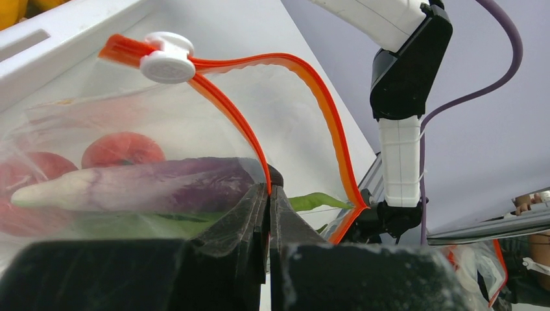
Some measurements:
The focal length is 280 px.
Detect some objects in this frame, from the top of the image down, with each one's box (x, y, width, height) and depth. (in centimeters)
- white plastic tray: [0, 0, 376, 227]; 52.8 cm
- white plastic tray: [0, 0, 153, 111]; 17.4 cm

